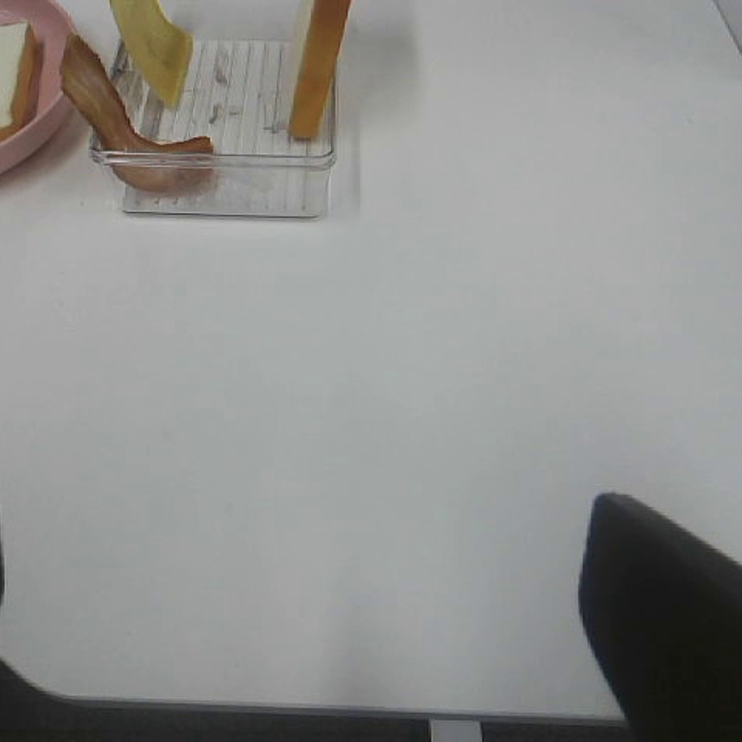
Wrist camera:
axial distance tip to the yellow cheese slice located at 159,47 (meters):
0.434
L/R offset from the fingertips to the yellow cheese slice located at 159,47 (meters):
left by 0.080
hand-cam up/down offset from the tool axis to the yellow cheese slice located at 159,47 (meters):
up by 0.072
